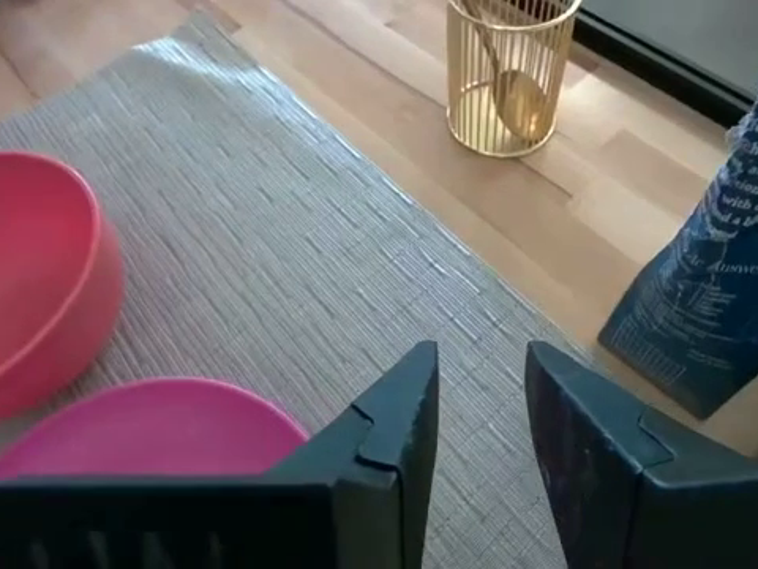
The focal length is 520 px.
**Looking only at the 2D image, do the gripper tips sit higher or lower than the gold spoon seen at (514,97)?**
lower

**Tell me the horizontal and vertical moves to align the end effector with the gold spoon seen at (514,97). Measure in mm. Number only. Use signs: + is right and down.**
(33, -53)

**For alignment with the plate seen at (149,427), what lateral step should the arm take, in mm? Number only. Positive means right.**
-161

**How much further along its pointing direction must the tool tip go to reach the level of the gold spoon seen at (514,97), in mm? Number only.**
247

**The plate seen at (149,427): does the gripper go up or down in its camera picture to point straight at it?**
down

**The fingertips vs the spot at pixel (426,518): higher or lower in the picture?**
higher

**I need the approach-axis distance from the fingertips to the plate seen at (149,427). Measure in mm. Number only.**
121

